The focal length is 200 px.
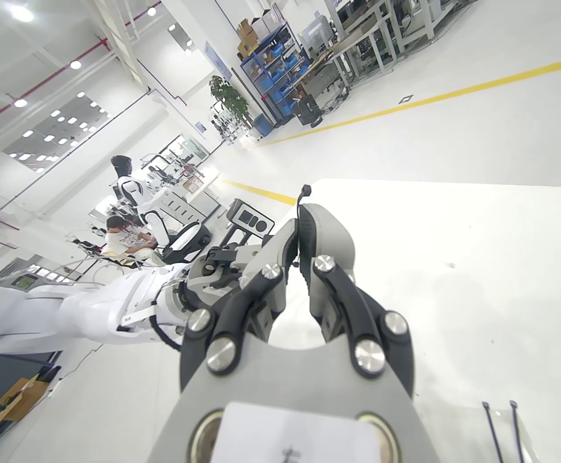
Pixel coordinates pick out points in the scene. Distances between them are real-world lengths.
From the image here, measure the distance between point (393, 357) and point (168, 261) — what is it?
3124mm

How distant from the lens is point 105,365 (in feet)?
7.418

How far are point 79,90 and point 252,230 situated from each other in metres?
7.555

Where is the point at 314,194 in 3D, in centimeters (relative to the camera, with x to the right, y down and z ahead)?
(6.2, -7.7, 69.8)

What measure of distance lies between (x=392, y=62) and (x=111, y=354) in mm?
5520

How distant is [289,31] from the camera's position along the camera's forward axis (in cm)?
401.7

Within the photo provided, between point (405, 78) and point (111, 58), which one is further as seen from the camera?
point (111, 58)

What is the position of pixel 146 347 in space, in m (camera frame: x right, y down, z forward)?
(-1.577, 1.359, 2.037)

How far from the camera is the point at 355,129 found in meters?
2.444

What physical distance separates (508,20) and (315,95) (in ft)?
8.752

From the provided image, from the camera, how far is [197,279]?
203 millimetres

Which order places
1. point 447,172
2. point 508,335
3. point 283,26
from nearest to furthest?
1. point 508,335
2. point 447,172
3. point 283,26

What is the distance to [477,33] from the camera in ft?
6.955

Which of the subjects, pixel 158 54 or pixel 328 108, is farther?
pixel 158 54

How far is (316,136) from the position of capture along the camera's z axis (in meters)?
3.067

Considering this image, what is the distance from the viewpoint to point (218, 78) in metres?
4.642

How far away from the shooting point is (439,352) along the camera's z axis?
9.94 inches
